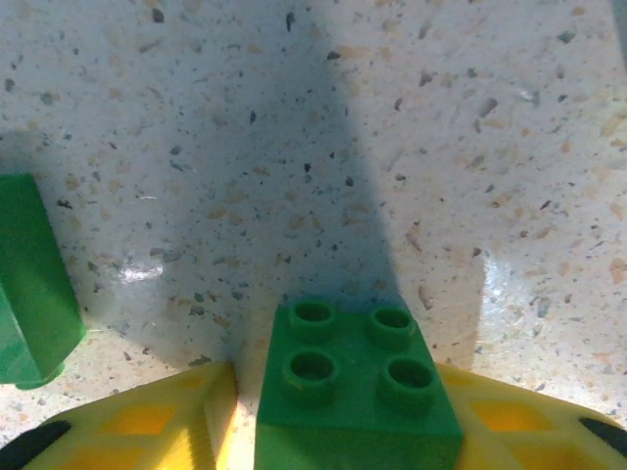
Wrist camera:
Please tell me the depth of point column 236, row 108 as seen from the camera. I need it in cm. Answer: 6.9 centimeters.
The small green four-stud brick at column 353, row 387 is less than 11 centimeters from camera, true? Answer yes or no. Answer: Yes.
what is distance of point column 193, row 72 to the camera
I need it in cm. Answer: 6.7 centimeters.
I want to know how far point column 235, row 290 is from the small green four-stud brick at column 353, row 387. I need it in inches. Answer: 1.3 inches.
